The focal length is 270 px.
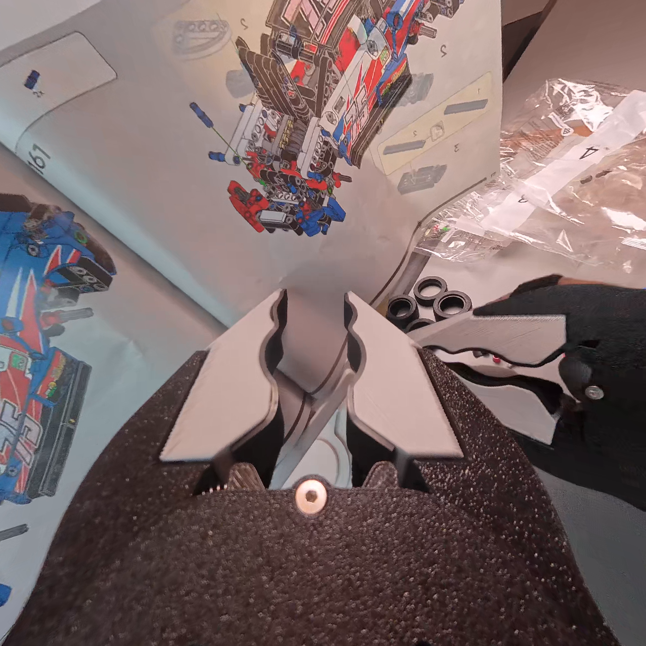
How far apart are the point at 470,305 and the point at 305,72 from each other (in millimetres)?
275

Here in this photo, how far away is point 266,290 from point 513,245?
0.372 meters

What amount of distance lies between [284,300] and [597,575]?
286 millimetres

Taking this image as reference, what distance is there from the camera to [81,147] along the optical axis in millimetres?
104

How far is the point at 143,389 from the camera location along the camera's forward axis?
0.122 m

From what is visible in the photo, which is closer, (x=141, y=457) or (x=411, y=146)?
(x=141, y=457)

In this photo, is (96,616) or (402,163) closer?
(96,616)

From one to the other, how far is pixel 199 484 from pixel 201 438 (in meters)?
0.011

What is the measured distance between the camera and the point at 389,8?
0.495 feet

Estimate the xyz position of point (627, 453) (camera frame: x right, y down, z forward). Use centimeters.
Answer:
(12.0, 5.2, 10.7)

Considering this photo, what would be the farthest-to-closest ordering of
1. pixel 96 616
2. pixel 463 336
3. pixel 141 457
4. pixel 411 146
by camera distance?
pixel 411 146, pixel 463 336, pixel 141 457, pixel 96 616

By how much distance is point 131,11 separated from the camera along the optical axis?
0.112 metres

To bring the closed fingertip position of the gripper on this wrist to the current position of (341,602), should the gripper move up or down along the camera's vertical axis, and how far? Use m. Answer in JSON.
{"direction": "down", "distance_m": 0.056}

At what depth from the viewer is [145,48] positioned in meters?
0.114

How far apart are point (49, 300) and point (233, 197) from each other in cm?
8.6

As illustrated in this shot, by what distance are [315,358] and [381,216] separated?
0.115 m

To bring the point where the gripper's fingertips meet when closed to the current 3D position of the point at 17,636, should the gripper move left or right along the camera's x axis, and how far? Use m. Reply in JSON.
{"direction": "left", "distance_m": 0.044}

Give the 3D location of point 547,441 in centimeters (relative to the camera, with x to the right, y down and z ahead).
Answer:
(10.8, 5.7, 13.0)

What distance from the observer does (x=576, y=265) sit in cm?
31.2

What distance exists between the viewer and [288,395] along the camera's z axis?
154mm

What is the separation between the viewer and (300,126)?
15.3cm

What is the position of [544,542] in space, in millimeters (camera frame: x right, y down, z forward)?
(40, 40, 49)

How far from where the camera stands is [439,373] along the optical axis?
8.6cm

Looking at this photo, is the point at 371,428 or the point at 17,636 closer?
the point at 17,636

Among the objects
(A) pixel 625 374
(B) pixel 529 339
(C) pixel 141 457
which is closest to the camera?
(C) pixel 141 457

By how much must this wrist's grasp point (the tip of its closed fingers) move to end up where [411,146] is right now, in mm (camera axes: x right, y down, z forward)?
(64, -112, 42)

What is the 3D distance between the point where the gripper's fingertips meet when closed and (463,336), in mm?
85
